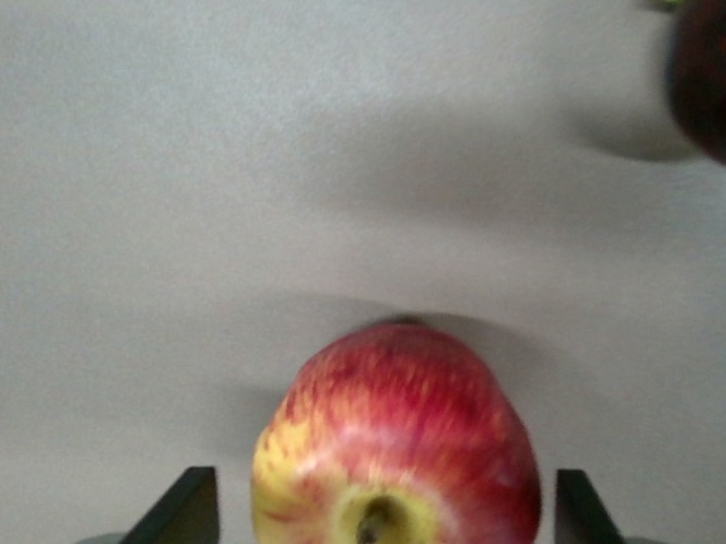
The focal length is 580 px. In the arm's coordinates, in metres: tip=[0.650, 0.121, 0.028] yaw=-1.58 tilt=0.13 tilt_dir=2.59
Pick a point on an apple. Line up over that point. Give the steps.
Apple: pixel (396, 478)
Spot straight below the gripper: (386, 501)
Gap right in the picture ≈ 0.009 m
Gap up in the picture ≈ 0.030 m
Picture right, in the arm's axes = (cos(yaw), sin(yaw)) = (cos(-1.58), sin(-1.58)) = (-0.009, -1.000)
Picture up, in the arm's axes = (-sin(yaw), cos(yaw)) = (1.000, -0.009)
Move = gap right × picture right + gap up × picture up = 0.009 × (-0.009, -1.000) + 0.030 × (1.000, -0.009) = (0.030, -0.009) m
New position = tip + move = (0.650, 0.121) + (0.030, -0.009) = (0.680, 0.112) m
Distance to move = √(0.030² + (-0.009)²) = 0.031 m
Already lined up (within 0.02 m)? 0.031 ≥ 0.02, so no
